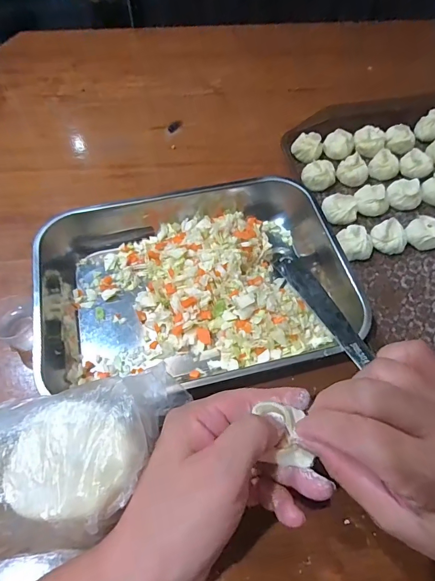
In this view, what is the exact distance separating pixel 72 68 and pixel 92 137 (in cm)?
16.2

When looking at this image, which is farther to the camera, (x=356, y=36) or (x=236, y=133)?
(x=356, y=36)

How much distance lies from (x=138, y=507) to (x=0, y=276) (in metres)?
0.268

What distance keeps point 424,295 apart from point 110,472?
0.978ft

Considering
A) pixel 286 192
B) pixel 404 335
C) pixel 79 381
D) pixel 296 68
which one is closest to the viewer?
pixel 79 381

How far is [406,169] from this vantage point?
0.410 metres

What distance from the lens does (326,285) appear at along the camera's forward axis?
1.081ft

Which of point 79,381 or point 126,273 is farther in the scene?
point 126,273

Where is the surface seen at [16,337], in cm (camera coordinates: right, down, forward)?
(-16.3, 3.8, 30.8)

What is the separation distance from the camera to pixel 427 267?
36.0 cm

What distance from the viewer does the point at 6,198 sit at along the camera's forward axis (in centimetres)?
39.6

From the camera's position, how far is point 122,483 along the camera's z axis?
19.0 centimetres

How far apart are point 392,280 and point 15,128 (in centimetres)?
47.2

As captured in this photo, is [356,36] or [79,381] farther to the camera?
[356,36]

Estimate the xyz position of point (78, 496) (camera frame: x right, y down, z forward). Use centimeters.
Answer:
(-6.6, 9.8, 18.2)

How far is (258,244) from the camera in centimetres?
36.4

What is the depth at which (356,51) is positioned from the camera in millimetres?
548

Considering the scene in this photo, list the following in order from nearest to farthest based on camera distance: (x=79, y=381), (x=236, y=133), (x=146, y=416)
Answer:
(x=146, y=416), (x=79, y=381), (x=236, y=133)

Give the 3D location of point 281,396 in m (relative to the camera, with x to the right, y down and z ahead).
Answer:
(0.039, 0.064, 0.229)

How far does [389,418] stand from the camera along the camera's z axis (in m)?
0.176

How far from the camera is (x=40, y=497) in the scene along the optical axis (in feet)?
0.616

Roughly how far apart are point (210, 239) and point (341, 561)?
0.841 ft

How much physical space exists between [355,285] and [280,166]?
0.595 feet
